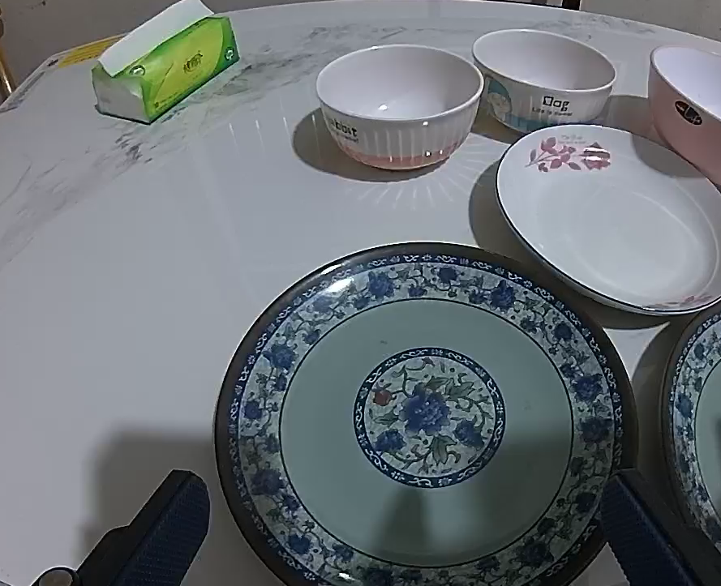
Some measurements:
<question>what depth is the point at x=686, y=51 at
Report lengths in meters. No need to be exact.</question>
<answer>Roughly 0.32 m from the viewpoint.</answer>
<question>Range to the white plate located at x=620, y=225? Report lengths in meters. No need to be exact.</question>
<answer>Roughly 0.30 m from the viewpoint.</answer>
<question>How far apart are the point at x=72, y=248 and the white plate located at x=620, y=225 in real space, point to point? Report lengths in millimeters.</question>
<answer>It comes to 401 mm.</answer>
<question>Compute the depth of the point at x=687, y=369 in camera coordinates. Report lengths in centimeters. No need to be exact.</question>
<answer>Approximately 22 cm.</answer>
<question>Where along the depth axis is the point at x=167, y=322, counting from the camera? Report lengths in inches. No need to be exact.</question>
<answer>The depth is 11 in.</answer>
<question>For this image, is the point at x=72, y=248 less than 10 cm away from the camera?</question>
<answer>No.</answer>
